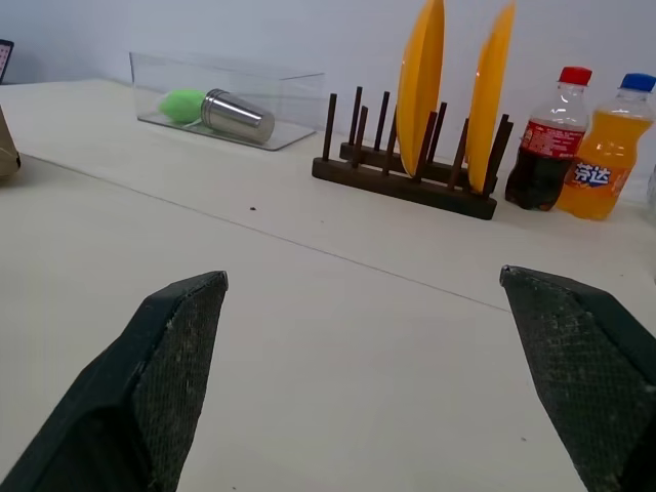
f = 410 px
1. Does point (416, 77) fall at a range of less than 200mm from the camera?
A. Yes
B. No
B.
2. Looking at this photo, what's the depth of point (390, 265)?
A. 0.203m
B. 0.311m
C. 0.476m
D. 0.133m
B.
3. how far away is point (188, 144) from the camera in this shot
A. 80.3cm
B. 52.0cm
B.
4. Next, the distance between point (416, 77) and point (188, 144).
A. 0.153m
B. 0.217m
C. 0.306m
C.
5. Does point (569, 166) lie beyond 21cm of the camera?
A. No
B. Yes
B.
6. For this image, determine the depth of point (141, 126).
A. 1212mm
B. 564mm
B.
